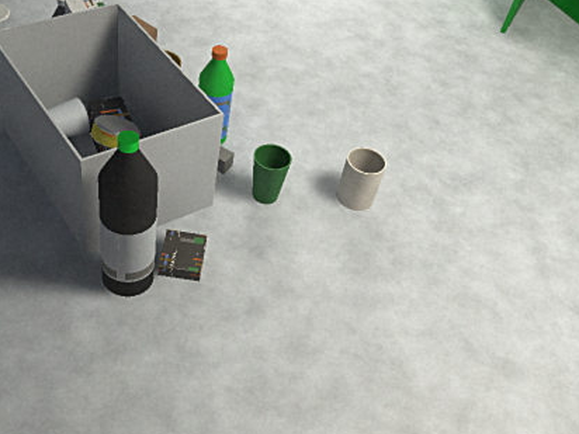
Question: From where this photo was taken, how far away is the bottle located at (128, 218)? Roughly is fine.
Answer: 1.0 m

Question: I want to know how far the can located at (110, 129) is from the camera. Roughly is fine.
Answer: 1.2 m

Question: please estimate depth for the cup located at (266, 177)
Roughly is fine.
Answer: 1.3 m

